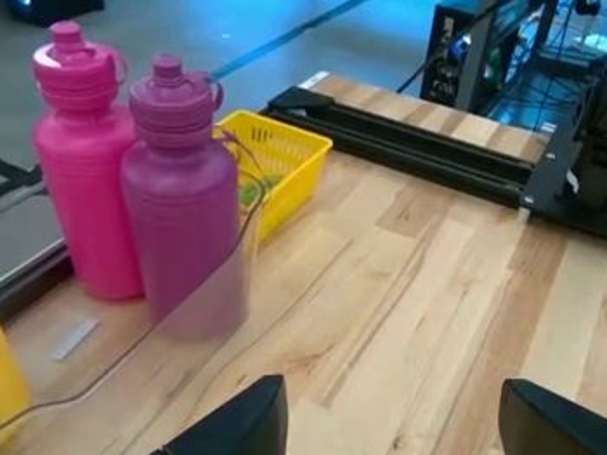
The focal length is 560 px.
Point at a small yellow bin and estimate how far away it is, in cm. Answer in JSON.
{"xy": [287, 148], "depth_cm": 58.2}
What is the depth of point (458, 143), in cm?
65.7
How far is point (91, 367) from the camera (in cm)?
40.0
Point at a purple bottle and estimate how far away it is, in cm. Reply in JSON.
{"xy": [179, 165], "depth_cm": 33.4}
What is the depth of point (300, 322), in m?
0.450
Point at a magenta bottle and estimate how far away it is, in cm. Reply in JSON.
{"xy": [87, 125], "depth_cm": 35.4}
